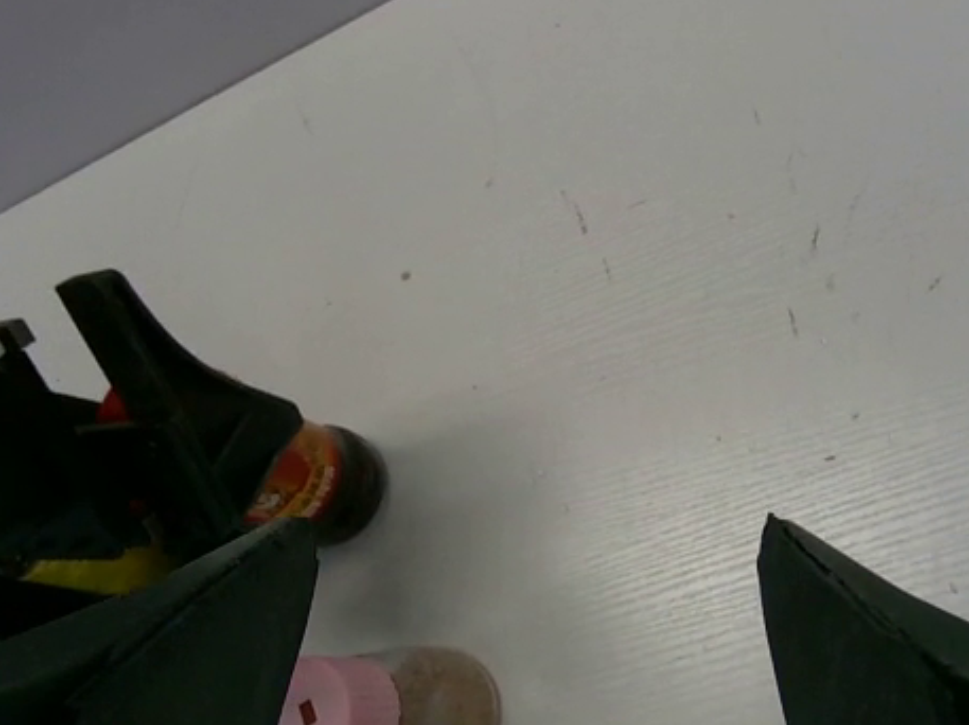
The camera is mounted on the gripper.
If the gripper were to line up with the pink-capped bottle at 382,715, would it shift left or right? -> I'd say left.
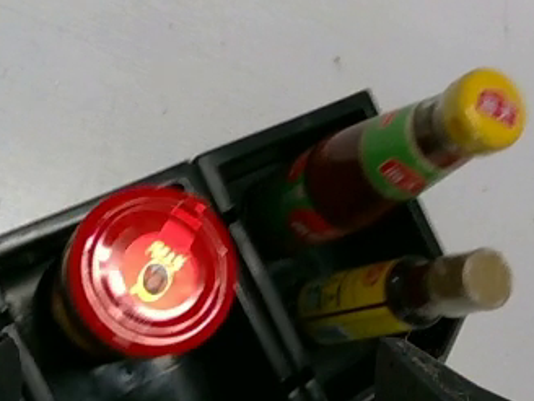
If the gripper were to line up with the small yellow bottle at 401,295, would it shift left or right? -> I'd say right.
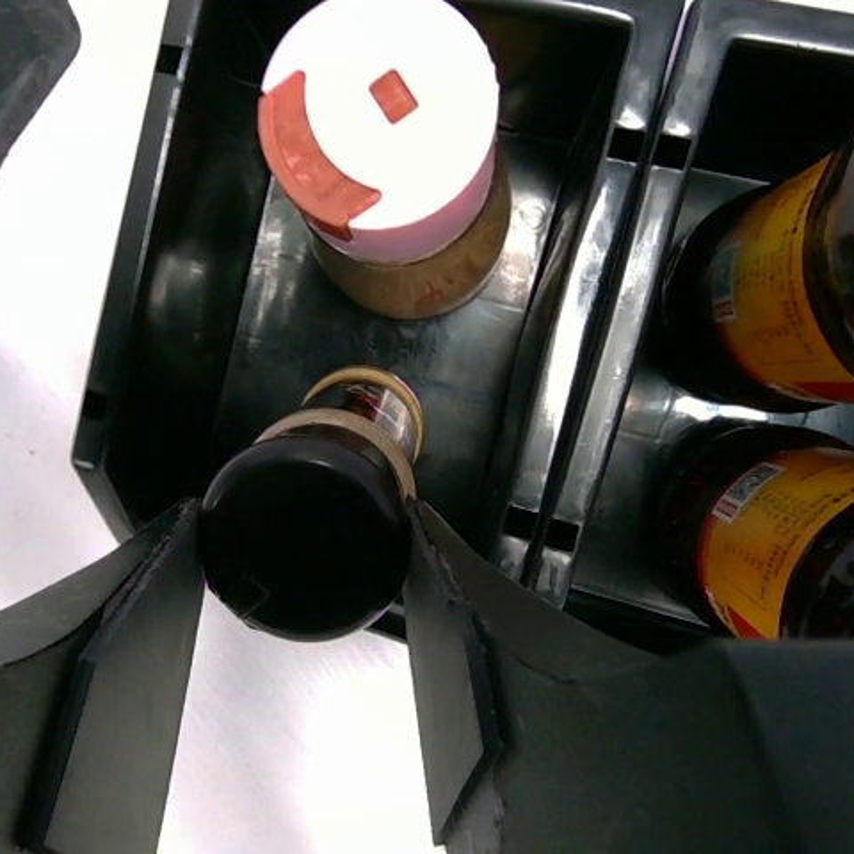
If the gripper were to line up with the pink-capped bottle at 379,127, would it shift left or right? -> I'd say right.
